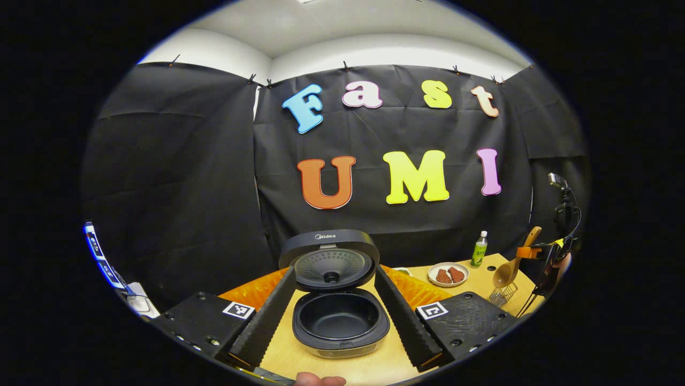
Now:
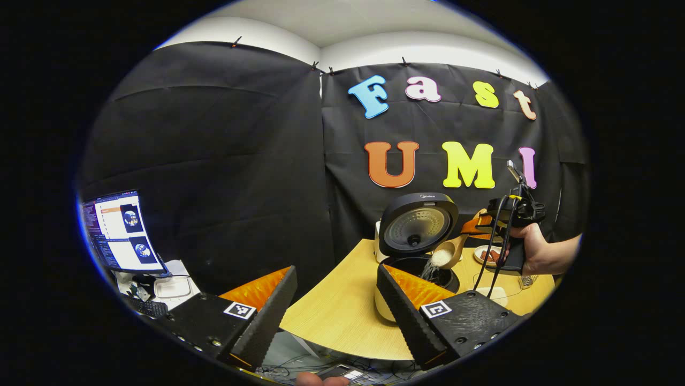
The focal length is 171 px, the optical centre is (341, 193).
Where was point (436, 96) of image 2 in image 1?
[377, 101]
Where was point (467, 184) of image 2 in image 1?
[416, 198]
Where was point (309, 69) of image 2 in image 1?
[245, 83]
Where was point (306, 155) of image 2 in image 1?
[237, 178]
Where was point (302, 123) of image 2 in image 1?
[232, 144]
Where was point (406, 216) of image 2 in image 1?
[308, 257]
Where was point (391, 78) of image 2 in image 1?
[329, 86]
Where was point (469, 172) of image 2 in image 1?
[417, 184]
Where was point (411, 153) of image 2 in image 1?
[347, 169]
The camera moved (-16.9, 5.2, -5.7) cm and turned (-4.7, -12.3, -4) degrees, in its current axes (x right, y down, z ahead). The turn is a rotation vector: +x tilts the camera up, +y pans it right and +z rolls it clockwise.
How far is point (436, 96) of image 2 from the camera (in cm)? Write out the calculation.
Same point in image 1: (377, 101)
Lens distortion: too large to triangulate
Depth ≈ 73.9 cm
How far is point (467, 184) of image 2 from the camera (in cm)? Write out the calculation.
Same point in image 1: (416, 198)
Lens distortion: too large to triangulate
Depth ≈ 77.0 cm
